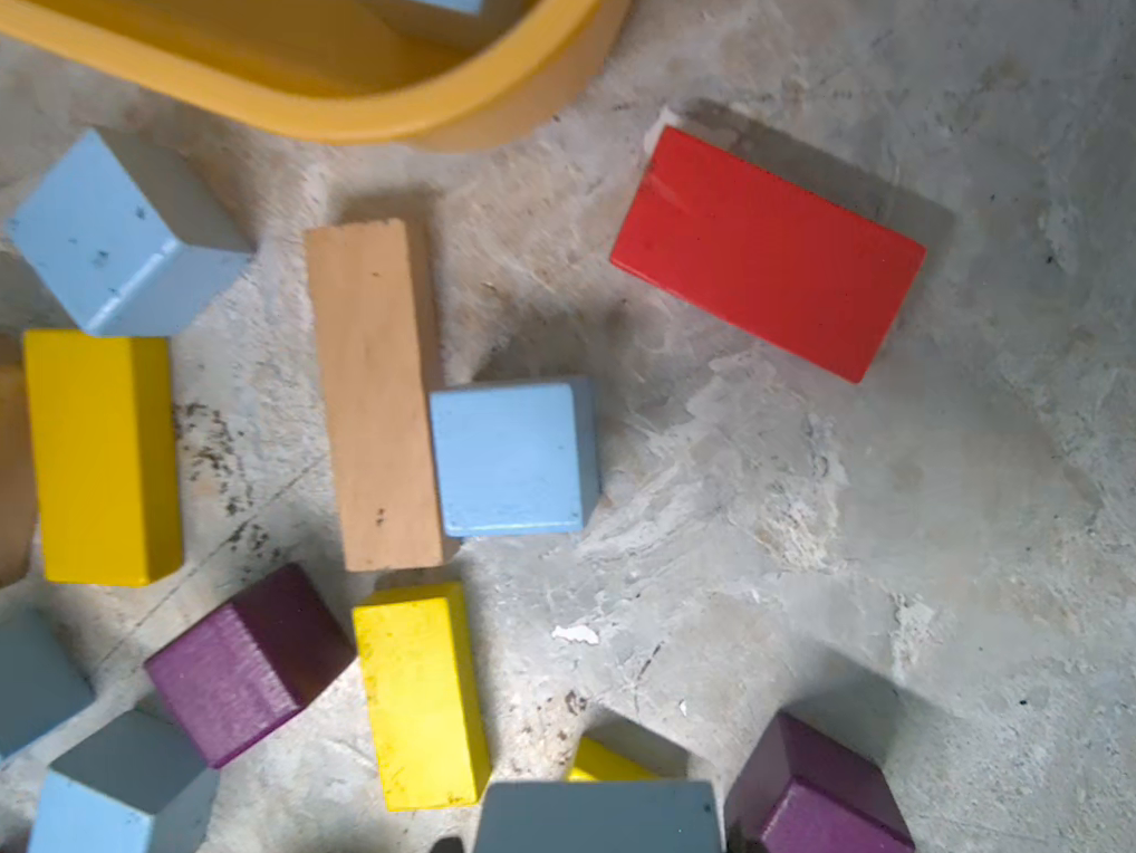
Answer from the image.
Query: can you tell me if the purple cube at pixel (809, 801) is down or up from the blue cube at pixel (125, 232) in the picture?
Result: down
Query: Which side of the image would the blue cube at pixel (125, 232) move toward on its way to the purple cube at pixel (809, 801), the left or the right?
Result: right
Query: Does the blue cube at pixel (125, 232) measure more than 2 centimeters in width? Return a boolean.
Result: true
